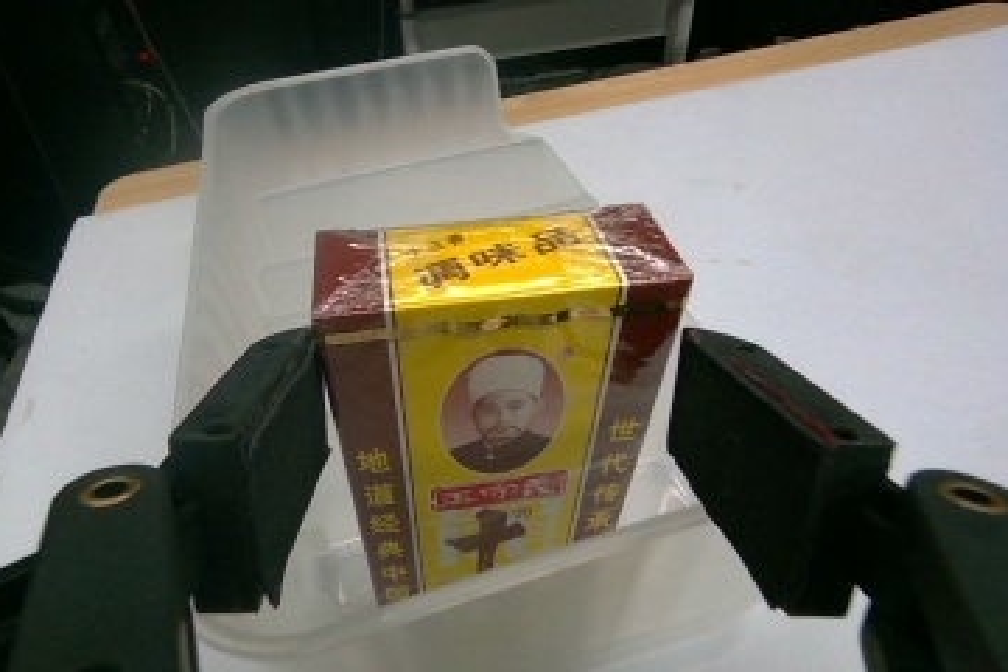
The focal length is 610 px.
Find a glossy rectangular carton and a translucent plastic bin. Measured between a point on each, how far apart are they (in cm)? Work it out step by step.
Glossy rectangular carton: at (494, 323), depth: about 8.9 cm
Translucent plastic bin: at (373, 147), depth: about 27.9 cm
Offset across the image: about 9.4 cm
Depth offset = 27.9 - 8.9 = 19.0 cm
Distance = sqrt(offset across the image^2 + depth offset^2) = sqrt(9.4^2 + 19.0^2) = 21.2 cm
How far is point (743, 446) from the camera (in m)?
0.08
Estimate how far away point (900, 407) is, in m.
0.22
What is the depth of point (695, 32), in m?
1.92
